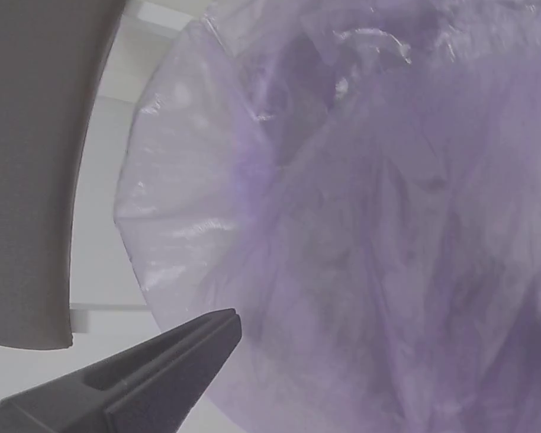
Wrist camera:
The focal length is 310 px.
- Please report the distance between the lens and pixel (107,36).
- 29.3 centimeters
- Depth of pixel (152,240) from the viewer?
- 15.2 centimeters
- What distance is there between pixel (152,240) and pixel (199,1)?
- 44.4 centimeters
- What depth does the camera see pixel (126,186) at?
- 16.1 centimeters
- How far back from the lens is pixel (144,259)?
- 15.1 centimeters
- Give me the depth of pixel (199,1).
- 42.9 centimeters
- Estimate how far from the lens pixel (142,235) is.
- 15.4 centimeters
- In the actual world, pixel (126,186) is how far from pixel (142,235)?
- 2.8 centimeters
